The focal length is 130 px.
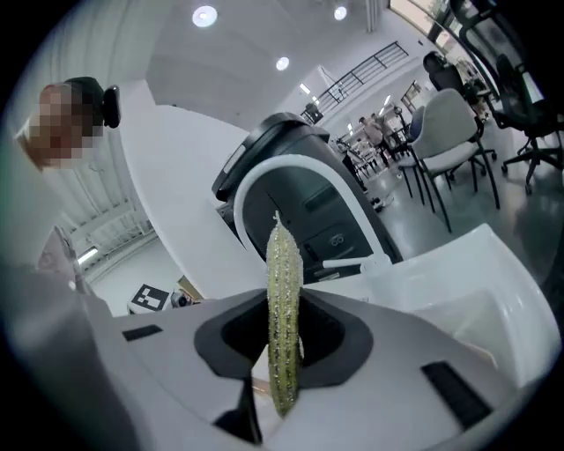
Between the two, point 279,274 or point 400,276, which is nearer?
point 279,274

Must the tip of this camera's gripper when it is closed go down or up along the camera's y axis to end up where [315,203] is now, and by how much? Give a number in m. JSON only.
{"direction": "up", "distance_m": 0.122}

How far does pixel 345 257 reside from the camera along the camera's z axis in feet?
1.553

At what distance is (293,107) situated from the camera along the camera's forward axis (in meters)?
4.464

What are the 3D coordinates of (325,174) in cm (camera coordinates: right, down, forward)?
(5.3, -6.5, 16.6)

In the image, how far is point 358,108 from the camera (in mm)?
3668

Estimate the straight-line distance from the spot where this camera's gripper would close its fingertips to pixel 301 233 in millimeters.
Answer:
408

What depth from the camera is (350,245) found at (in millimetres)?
453

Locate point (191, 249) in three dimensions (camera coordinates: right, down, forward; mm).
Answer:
(-340, 94, 423)

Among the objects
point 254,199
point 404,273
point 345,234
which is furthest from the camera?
point 254,199

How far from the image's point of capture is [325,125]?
14.477 feet

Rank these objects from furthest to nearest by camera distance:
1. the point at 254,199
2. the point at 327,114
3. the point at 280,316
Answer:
the point at 327,114 > the point at 254,199 > the point at 280,316

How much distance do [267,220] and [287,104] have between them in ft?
20.334

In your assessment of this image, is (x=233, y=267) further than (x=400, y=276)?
Yes

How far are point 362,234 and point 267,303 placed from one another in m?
0.447

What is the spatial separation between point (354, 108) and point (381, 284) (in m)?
6.120

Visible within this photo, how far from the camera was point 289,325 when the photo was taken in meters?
0.072

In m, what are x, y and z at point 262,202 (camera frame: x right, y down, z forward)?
(-0.091, -0.086, 0.522)

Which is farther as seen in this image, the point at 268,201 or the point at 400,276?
the point at 268,201

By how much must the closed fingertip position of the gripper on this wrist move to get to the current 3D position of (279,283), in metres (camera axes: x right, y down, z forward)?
(0.004, -0.016, -0.028)

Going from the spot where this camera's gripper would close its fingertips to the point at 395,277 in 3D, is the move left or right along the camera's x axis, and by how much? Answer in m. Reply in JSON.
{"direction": "right", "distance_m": 0.248}

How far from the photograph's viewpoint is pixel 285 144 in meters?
0.421

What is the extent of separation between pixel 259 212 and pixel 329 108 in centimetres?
595.5

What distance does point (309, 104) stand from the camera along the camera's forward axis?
429.2 cm

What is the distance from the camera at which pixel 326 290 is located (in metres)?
0.352

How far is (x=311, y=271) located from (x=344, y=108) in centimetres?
604.3

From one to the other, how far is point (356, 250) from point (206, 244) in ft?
1.855
